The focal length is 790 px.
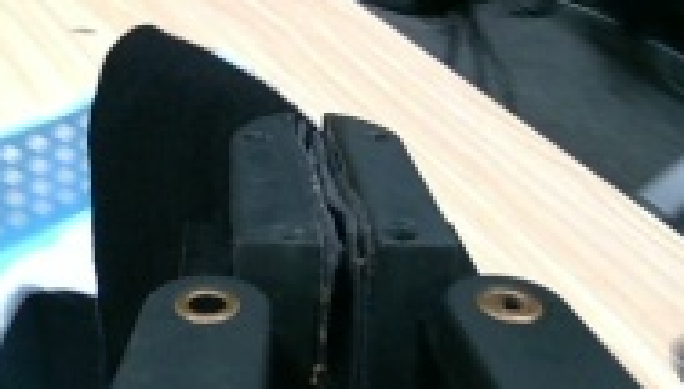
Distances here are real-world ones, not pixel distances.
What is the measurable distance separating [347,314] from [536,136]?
521mm

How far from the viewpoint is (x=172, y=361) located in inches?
2.53

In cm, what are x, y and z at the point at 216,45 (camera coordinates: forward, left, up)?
(57.5, 9.4, 11.1)

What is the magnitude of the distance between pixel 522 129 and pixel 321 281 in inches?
20.70

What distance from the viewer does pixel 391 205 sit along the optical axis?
0.088 m

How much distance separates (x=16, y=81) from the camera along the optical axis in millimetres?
502

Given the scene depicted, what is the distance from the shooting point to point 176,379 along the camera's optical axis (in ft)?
0.204

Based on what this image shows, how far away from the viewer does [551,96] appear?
171.1cm

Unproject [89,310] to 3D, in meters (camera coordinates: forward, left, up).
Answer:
(0.360, 0.118, -0.054)

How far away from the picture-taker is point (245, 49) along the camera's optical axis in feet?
1.907

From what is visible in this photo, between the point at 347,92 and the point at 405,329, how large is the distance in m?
0.497

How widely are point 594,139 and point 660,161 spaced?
0.128 meters

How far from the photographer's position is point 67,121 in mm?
383

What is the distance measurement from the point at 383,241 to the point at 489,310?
0.48 inches

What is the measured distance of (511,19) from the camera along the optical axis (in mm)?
1881

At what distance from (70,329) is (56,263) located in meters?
0.048

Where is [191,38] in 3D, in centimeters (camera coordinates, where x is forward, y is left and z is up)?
(57.6, 11.3, 11.7)

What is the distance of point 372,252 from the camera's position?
3.21 inches
